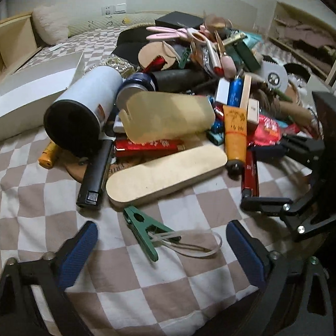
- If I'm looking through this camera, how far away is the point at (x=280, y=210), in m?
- 0.113 metres from the camera.
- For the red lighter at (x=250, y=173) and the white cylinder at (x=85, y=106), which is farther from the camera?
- The farther one is the red lighter.
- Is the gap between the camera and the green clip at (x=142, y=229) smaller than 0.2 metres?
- Yes
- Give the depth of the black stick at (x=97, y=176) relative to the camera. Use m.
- It's roughly 0.131 metres from the lens.
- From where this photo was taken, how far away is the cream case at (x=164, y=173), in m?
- Close to 0.147 metres.
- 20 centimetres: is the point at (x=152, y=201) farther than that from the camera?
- No
